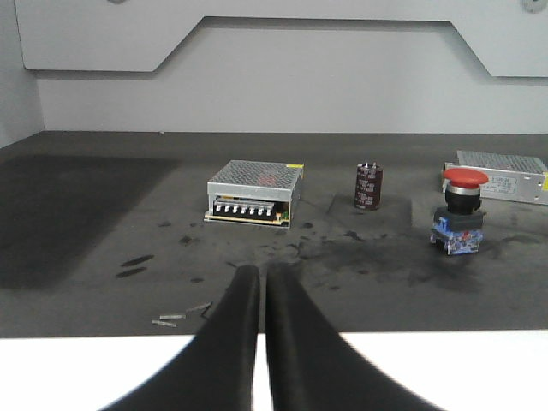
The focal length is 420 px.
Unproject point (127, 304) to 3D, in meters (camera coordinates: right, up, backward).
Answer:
(-0.103, -0.089, -0.320)

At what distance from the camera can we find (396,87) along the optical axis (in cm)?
95.4

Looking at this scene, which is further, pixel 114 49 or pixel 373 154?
pixel 114 49

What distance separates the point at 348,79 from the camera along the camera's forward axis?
94.2 centimetres

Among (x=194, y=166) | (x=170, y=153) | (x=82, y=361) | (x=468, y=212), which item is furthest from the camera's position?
(x=170, y=153)

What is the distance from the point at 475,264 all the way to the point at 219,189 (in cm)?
26.6

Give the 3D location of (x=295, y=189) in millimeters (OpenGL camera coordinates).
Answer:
(37, -4, -490)

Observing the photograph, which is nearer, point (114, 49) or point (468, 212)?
point (468, 212)

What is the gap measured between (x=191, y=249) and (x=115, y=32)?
0.636m

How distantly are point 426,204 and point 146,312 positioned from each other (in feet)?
1.237

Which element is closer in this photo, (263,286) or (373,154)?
(263,286)

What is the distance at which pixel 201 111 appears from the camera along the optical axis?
95.2cm

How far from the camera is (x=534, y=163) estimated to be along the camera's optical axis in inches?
23.19

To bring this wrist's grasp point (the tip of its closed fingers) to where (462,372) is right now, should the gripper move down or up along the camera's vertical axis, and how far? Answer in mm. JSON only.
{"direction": "down", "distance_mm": 68}

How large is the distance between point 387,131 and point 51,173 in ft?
2.317

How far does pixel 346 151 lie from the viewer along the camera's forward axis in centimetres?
80.0

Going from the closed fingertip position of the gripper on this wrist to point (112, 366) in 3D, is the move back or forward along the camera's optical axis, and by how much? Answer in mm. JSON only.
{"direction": "forward", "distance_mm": 111}

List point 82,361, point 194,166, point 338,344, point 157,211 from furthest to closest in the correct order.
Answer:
point 194,166 > point 157,211 > point 82,361 > point 338,344

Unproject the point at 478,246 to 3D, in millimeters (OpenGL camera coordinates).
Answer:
(206, -57, -411)

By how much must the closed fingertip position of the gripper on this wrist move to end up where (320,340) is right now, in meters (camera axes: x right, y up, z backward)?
(0.010, 0.001, 0.041)

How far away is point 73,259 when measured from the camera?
0.385 meters

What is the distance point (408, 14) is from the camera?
2.880ft

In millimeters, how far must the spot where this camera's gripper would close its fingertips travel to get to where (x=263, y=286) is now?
205

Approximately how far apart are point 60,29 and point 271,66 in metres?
0.435

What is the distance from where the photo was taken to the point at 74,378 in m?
0.225

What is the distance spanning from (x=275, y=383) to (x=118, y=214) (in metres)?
0.436

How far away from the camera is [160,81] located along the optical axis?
3.036 ft
